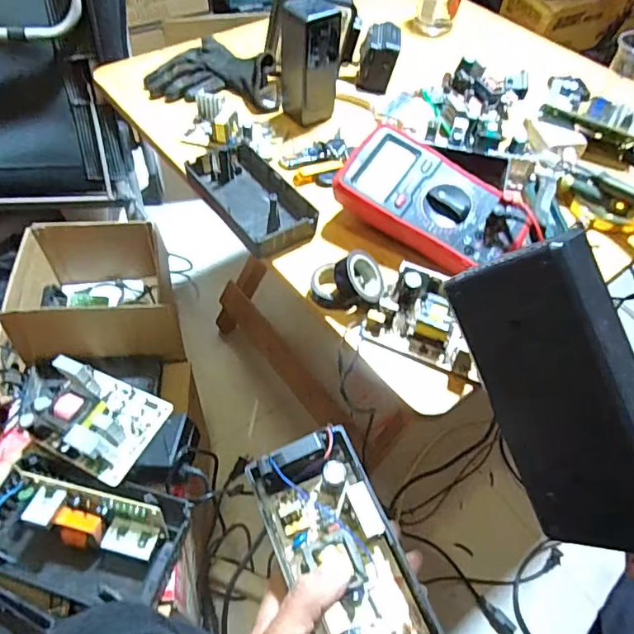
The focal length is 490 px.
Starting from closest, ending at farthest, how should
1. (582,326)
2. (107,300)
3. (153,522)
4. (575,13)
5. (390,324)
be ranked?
(582,326)
(390,324)
(153,522)
(107,300)
(575,13)

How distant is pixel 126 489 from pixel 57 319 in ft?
0.815

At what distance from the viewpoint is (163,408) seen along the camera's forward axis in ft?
2.006

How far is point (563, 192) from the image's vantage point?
1.814ft

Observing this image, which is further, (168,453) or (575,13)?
(575,13)

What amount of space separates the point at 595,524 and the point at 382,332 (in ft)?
0.707

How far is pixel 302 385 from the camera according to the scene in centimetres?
94.0

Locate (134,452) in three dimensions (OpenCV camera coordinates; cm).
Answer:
(-21.4, 15.9, 57.6)

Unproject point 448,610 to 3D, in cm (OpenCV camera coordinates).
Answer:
(20.8, 46.3, 77.8)

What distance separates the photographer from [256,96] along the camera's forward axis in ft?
2.074

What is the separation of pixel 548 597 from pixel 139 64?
3.362ft

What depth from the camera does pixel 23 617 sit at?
0.476 meters

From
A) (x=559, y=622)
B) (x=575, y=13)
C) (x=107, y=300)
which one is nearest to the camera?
(x=559, y=622)

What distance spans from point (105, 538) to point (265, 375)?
50.7 centimetres

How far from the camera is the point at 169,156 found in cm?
57.4

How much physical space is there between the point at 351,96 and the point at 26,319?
0.509 metres

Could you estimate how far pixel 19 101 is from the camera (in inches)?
35.11

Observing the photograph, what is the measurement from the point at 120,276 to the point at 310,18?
810 millimetres

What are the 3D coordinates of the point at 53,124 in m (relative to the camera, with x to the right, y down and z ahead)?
(-0.496, -0.362, 0.927)

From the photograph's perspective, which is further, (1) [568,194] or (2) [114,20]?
(2) [114,20]

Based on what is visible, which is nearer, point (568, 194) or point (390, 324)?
point (390, 324)

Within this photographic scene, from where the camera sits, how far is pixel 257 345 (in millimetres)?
1003

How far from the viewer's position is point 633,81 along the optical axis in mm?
700
